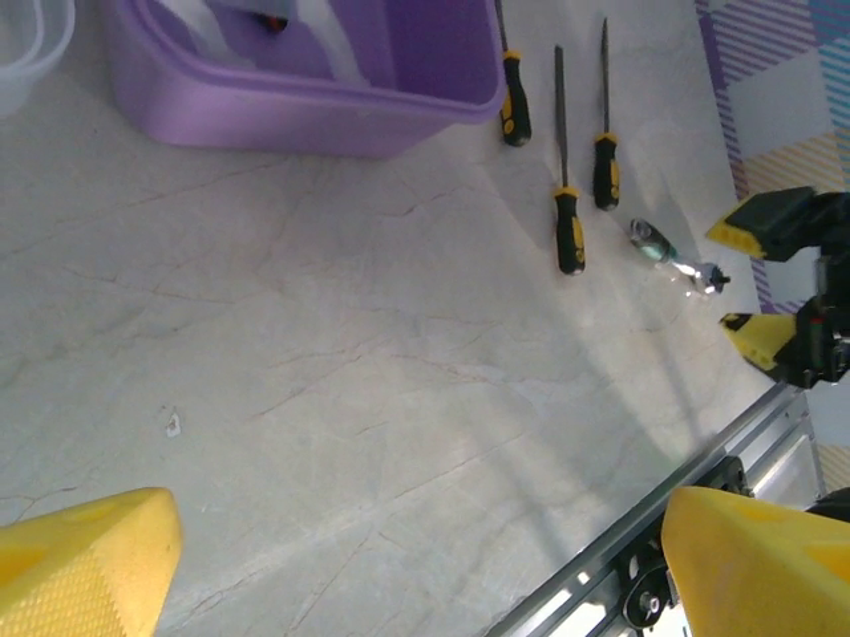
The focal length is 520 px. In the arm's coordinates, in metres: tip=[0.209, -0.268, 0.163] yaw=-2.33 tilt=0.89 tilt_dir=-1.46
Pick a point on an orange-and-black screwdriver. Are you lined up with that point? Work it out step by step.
Orange-and-black screwdriver: pixel (514, 112)
Where the gripper would land if lowered vertically: (190, 464)
Error right in the picture ≈ 0.172 m
Error up in the picture ≈ 0.204 m
Picture right, in the arm's axes = (cos(yaw), sin(yaw)) = (cos(-2.33), sin(-2.33)) = (-0.688, -0.725)
Picture up, in the arm's axes = (-sin(yaw), cos(yaw)) = (0.725, -0.688)
Move = error right × picture right + error up × picture up = 0.172 × (-0.688, -0.725) + 0.204 × (0.725, -0.688) = (0.030, -0.265) m
Goal = tip + move = (0.209, -0.268) + (0.030, -0.265) = (0.239, -0.533) m
Length of the move = √(0.030² + (-0.265)²) = 0.267 m
Lined up (within 0.02 m)? 0.267 ≥ 0.02, so no
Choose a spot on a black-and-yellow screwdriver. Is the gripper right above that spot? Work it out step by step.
Black-and-yellow screwdriver: pixel (567, 228)
Where the gripper would land if lowered vertically: (190, 464)
Error right in the picture ≈ 0.226 m
Error up in the picture ≈ 0.141 m
Picture right, in the arm's axes = (cos(yaw), sin(yaw)) = (cos(-2.33), sin(-2.33)) = (-0.688, -0.725)
Picture up, in the arm's axes = (-sin(yaw), cos(yaw)) = (0.725, -0.688)
Move = error right × picture right + error up × picture up = 0.226 × (-0.688, -0.725) + 0.141 × (0.725, -0.688) = (-0.053, -0.261) m
Goal = tip + move = (0.209, -0.268) + (-0.053, -0.261) = (0.156, -0.529) m
Length of the move = √((-0.053)² + (-0.261)²) = 0.266 m
Lined up (within 0.02 m)? 0.266 ≥ 0.02, so no
